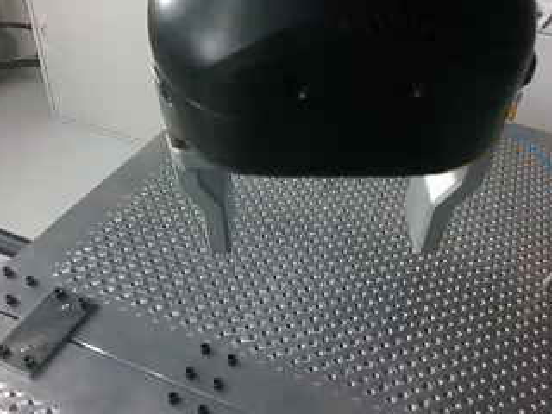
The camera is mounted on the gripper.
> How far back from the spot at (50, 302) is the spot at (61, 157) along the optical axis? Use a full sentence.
Along the optical axis, the spot at (61, 157) is offset behind the spot at (50, 302) by 1.391 m.
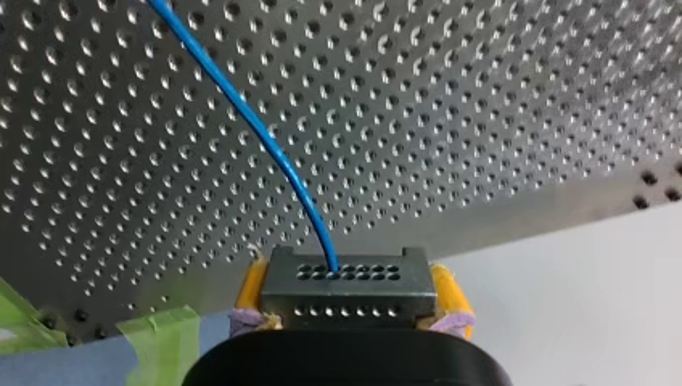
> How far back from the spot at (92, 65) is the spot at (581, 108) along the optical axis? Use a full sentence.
Along the optical axis, the spot at (581, 108) is offset behind the spot at (92, 65) by 0.075 m.
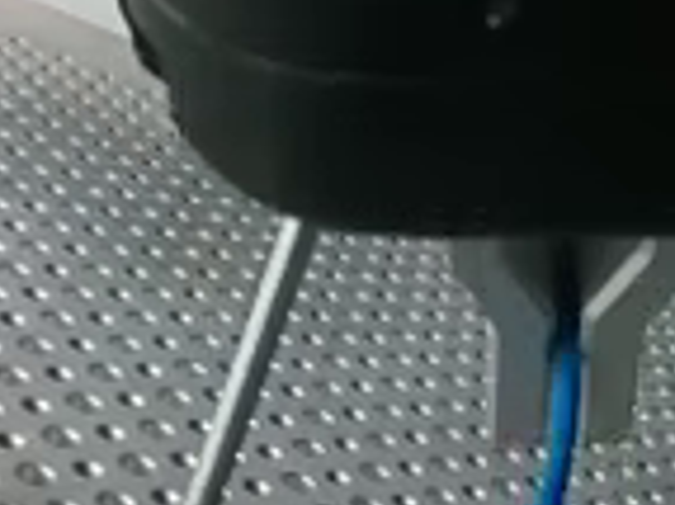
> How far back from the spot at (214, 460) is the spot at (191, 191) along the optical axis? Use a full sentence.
Along the optical axis, the spot at (191, 191) is offset behind the spot at (214, 460) by 0.237 m.
